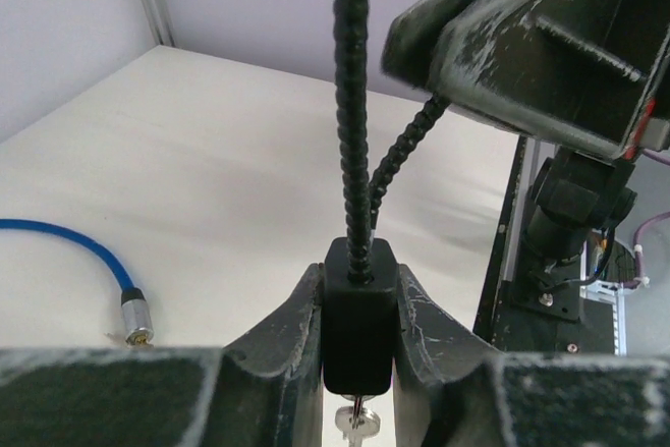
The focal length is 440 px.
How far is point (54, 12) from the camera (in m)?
0.67
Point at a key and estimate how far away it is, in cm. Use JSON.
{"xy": [358, 428], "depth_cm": 13.4}
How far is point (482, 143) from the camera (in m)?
0.67
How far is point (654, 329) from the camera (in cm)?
45.8
